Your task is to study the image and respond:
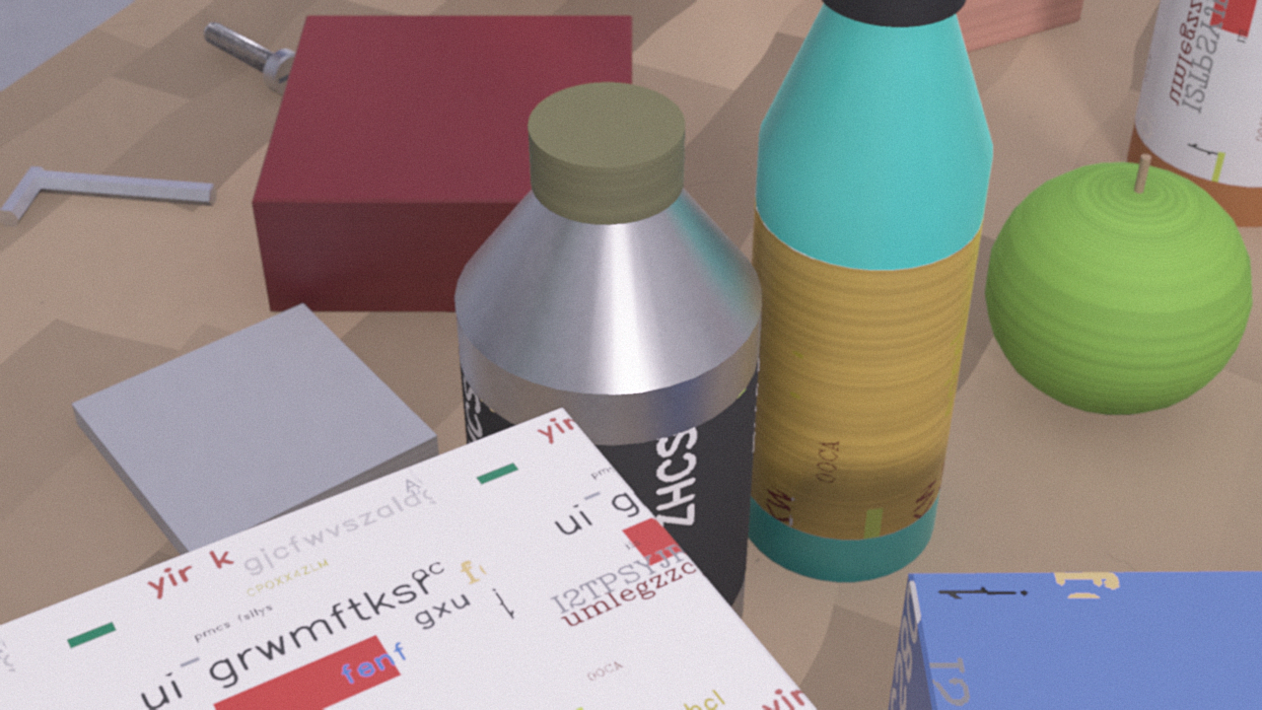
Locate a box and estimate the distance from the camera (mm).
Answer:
(410, 149), 496 mm

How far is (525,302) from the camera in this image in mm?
338

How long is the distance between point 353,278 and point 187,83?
14.7 centimetres

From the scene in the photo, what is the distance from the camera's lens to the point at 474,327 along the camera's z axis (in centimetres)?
34.6

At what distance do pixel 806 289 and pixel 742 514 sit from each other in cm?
5.2

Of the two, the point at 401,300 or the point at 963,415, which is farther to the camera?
the point at 401,300

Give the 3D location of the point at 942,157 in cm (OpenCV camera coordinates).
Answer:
(6.3, -4.0, 35.1)

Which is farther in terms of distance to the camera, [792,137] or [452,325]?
[452,325]

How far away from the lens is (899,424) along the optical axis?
1.283 ft

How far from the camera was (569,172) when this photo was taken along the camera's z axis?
323mm

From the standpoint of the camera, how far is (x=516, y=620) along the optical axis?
0.206 m

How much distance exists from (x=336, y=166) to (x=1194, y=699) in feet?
0.913

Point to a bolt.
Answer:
[252, 55]

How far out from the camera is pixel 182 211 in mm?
542

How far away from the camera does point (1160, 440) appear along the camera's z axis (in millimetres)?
462

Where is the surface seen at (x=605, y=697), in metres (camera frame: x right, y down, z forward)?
(-0.003, 0.039, 0.197)

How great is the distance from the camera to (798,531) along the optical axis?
416 millimetres

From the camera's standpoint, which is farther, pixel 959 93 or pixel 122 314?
pixel 122 314

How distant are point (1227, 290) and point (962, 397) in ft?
0.250
